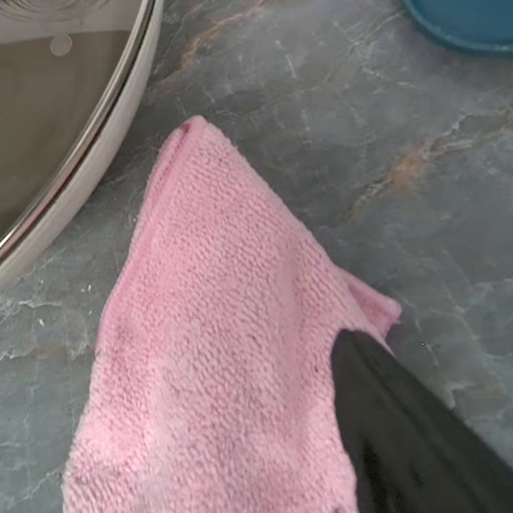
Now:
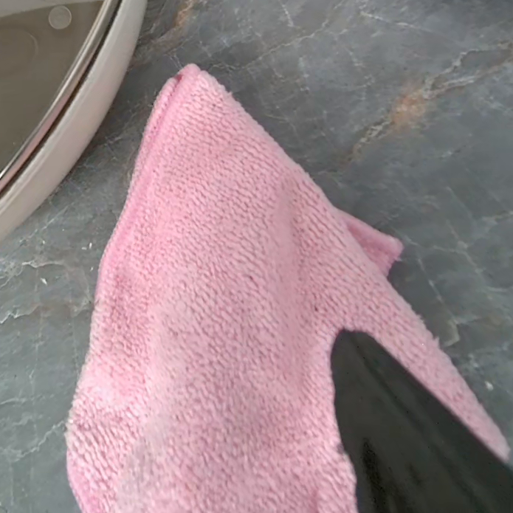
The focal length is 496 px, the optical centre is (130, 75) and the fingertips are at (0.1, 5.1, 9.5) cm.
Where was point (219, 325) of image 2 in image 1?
[222, 385]
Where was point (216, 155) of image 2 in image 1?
[221, 210]
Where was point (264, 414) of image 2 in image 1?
[264, 477]
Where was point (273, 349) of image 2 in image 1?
[274, 412]
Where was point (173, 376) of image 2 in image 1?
[175, 435]
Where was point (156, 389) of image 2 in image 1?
[155, 445]
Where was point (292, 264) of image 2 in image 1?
[294, 324]
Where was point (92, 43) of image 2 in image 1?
[109, 96]
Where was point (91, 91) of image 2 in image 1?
[106, 141]
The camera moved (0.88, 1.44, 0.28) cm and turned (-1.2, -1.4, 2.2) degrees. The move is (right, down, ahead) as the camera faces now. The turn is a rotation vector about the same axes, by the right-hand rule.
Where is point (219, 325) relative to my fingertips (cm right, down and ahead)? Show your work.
In image 1: (222, 385)
Lens distortion: small, but non-square pixels can throw off triangulation
Depth by eye ≈ 16.5 cm
Right of the camera ≈ 3.0 cm
Down from the camera ≈ 7.7 cm
From the fingertips = (right, down, depth) - fingertips = (3.0, 7.7, 16.5) - (0.1, 5.1, 9.5) = (2.9, 2.6, 7.0) cm
Would closing now pinch that exact spot? no
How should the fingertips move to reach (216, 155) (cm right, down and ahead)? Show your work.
In image 1: (221, 210)
Lens distortion: small, but non-square pixels can throw off triangulation
Depth by eye ≈ 18.5 cm
Right of the camera ≈ 3.2 cm
Down from the camera ≈ 2.8 cm
From the fingertips = (right, down, depth) - fingertips = (3.2, 2.8, 18.5) - (0.1, 5.1, 9.5) = (3.1, -2.3, 9.0) cm
Would closing now pinch that exact spot? no
